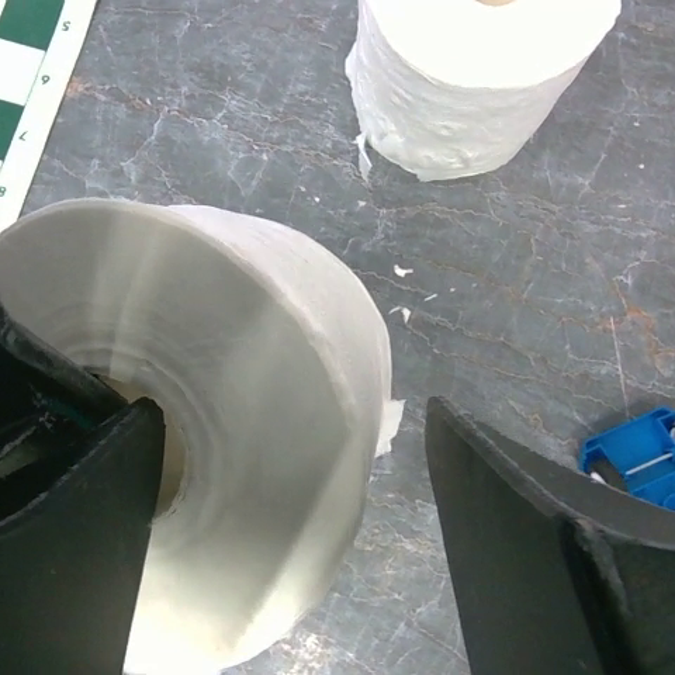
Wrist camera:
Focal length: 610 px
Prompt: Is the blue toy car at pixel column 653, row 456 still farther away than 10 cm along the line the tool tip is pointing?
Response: No.

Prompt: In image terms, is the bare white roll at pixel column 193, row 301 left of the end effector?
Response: Yes.

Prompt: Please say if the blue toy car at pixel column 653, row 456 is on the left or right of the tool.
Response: Right.

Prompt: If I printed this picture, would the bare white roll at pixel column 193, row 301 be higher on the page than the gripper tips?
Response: Yes.

